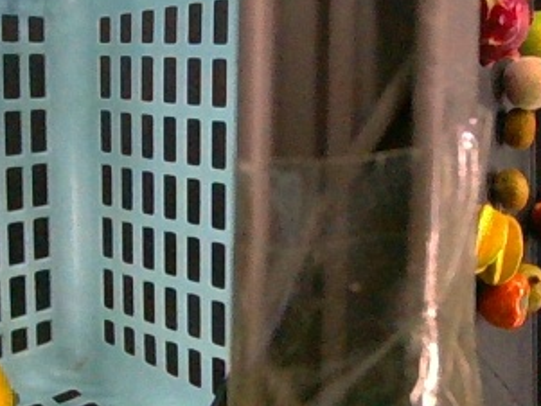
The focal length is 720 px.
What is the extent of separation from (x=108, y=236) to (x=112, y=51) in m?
0.094

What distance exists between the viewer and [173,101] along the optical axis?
329 millimetres

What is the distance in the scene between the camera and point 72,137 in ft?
1.188

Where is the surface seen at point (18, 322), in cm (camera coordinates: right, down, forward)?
(-12.4, 5.8, 36.1)

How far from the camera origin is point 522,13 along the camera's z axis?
3.196 feet

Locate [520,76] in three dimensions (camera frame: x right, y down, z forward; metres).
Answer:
(0.423, -0.215, 1.197)

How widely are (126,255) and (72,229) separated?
3.4 centimetres

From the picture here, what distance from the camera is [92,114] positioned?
353mm

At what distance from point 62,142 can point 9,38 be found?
0.060m

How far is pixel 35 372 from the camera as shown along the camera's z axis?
36.7cm

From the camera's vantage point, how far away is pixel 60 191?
0.371 metres

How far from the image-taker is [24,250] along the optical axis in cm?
36.1

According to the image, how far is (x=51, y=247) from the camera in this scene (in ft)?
1.229

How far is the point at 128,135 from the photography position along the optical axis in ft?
1.139

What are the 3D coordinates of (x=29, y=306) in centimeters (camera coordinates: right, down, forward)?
(-12.0, 5.1, 36.5)
